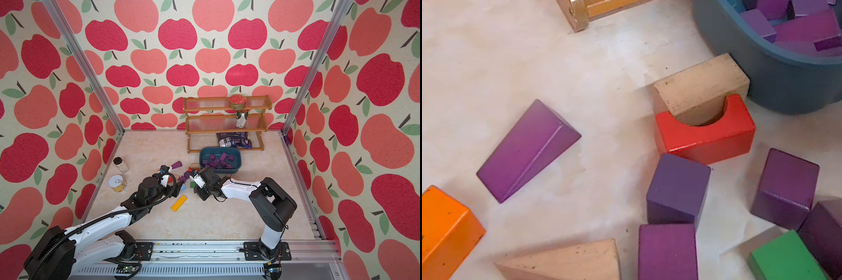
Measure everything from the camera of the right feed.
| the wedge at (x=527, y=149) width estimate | 1.2 inches |
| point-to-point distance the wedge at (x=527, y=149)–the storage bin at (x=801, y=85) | 6.9 inches |
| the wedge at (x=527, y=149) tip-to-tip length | 2.4 inches |
